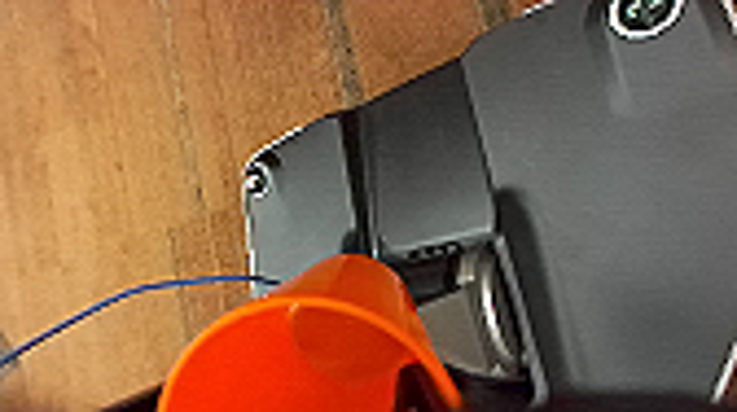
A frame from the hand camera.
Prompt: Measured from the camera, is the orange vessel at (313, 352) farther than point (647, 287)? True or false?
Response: False.

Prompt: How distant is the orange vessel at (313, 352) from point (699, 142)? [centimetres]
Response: About 41.8 centimeters, straight-line.

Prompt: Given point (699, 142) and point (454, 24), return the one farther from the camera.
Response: Point (454, 24) is deeper.

